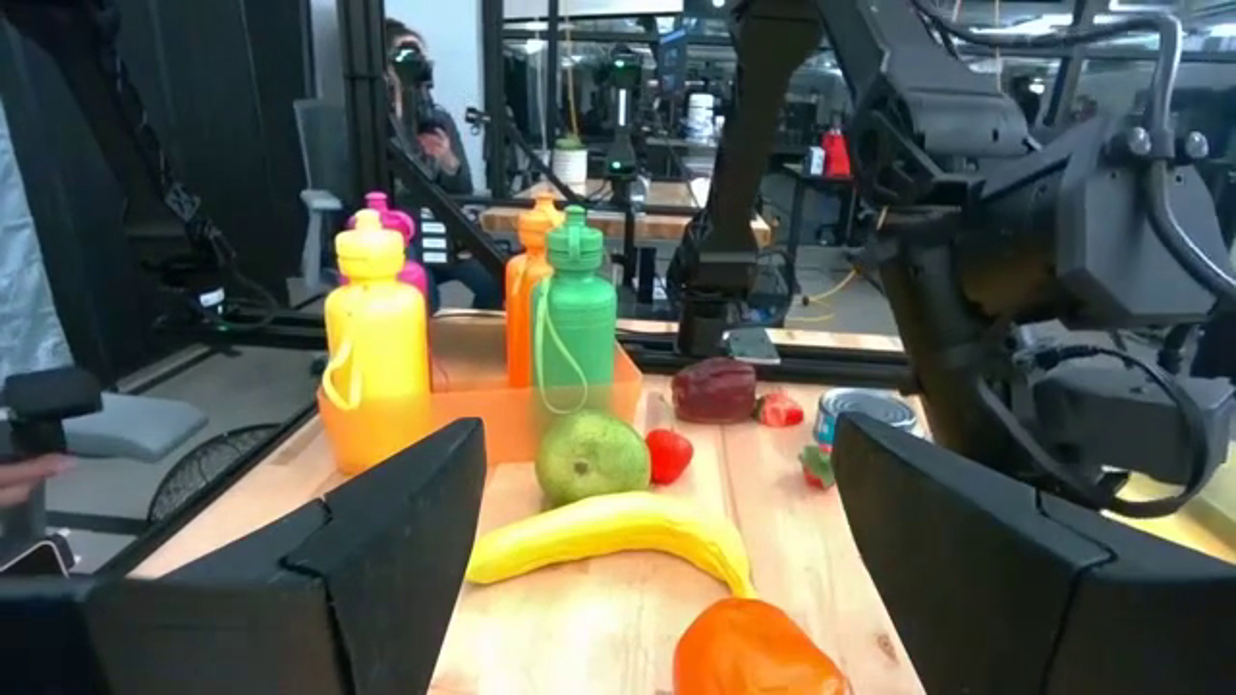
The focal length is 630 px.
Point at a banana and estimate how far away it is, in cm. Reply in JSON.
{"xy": [603, 524], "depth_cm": 39.4}
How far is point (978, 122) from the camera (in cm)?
29.2
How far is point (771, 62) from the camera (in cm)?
51.5
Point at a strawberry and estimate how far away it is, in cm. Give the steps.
Pixel: (671, 450)
Opposite edges: (669, 431), (669, 483)
Size in pixels = 483 - 431 = 52 px
Real size ≈ 4.0 cm
Depth = focal length × real size / size in pixels = 630 × 4.0 / 52 = 48.5 cm
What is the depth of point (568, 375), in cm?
51.9
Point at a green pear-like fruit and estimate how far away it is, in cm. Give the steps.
Pixel: (593, 462)
Opposite edges: (536, 464), (644, 444)
Size in pixels = √((644 - 536)² + (464 - 444)²) = 110 px
Real size ≈ 7.6 cm
Depth = focal length × real size / size in pixels = 630 × 7.6 / 110 = 43.5 cm
